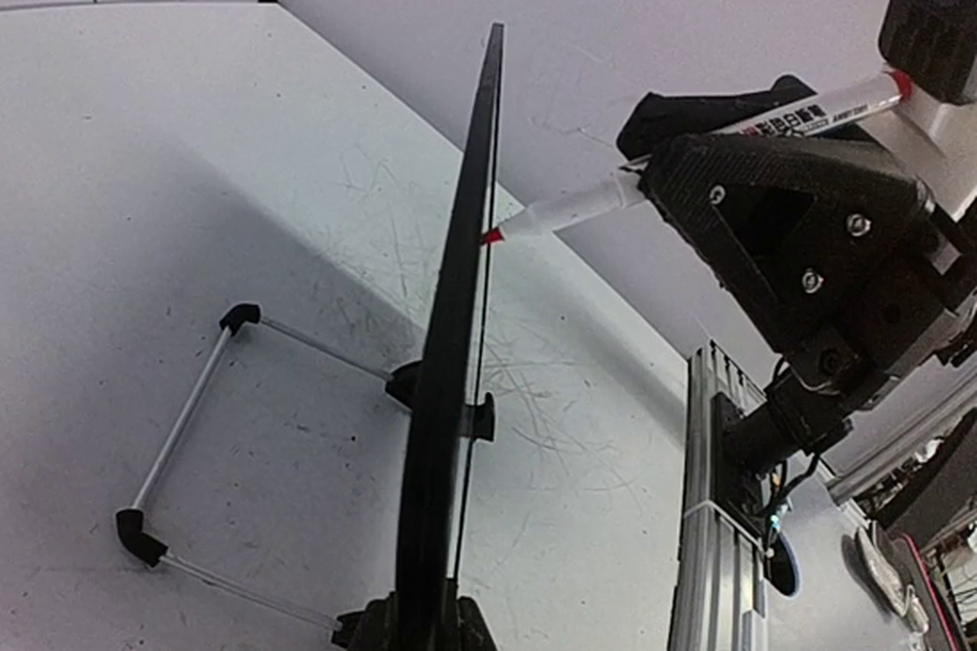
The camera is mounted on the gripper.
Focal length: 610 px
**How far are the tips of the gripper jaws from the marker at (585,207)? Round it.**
Roughly 4 inches.

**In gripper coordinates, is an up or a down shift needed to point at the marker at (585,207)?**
Up.

